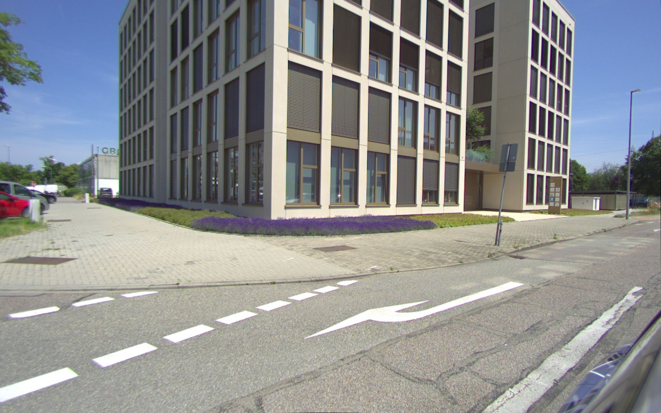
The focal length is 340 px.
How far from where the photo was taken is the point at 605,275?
7213mm

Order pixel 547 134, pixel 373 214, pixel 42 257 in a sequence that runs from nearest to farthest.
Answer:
pixel 42 257
pixel 373 214
pixel 547 134

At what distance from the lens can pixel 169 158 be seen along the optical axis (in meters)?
27.9

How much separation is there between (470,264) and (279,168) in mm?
9429

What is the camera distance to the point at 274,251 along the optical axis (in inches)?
364

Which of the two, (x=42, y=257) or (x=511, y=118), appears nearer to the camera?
(x=42, y=257)

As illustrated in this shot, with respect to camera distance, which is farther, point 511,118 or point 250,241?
point 511,118

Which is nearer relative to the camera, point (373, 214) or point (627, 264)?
point (627, 264)

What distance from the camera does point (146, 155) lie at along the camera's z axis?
33682 millimetres

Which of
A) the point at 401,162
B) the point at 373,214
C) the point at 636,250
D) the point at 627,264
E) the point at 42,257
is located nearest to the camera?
the point at 42,257

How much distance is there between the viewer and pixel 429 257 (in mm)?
9490

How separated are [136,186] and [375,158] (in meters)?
29.6

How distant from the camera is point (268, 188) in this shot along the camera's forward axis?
15.5m

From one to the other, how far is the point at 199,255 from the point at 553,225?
20.1 m

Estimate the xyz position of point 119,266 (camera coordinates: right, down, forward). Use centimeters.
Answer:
(-439, 131, 727)

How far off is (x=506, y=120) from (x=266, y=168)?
29505 millimetres

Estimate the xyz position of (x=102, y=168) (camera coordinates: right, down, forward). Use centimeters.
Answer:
(-3993, -591, 6089)

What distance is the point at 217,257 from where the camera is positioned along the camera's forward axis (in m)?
8.46

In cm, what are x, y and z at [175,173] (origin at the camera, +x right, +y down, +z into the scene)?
(-1193, -224, 2700)

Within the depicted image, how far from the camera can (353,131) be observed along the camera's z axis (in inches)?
738

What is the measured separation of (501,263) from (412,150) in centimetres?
1390

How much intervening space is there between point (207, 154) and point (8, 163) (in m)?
60.1

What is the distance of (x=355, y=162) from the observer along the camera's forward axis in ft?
62.8
